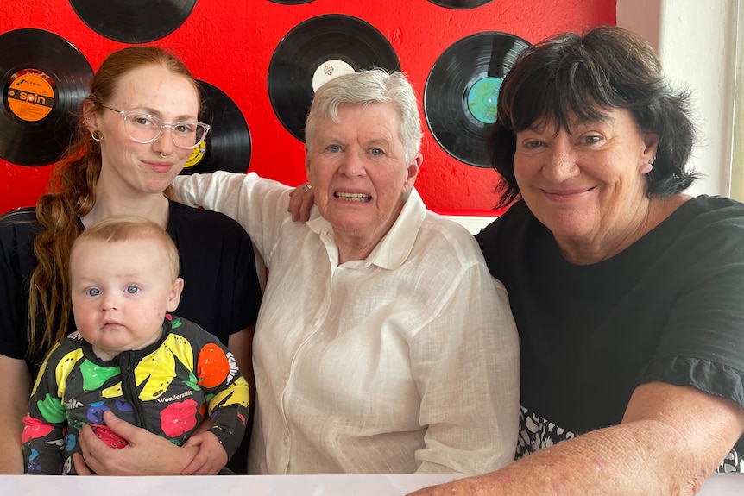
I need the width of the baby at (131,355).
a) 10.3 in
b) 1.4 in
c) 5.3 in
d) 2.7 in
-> a)
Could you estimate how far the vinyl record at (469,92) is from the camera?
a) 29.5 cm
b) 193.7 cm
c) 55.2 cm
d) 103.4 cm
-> b)
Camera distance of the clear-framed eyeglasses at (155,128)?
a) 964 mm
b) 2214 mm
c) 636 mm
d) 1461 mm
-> d)
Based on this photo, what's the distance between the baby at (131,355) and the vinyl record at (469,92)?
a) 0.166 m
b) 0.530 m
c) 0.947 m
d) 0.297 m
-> c)
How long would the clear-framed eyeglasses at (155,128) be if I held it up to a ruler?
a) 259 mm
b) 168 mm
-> b)
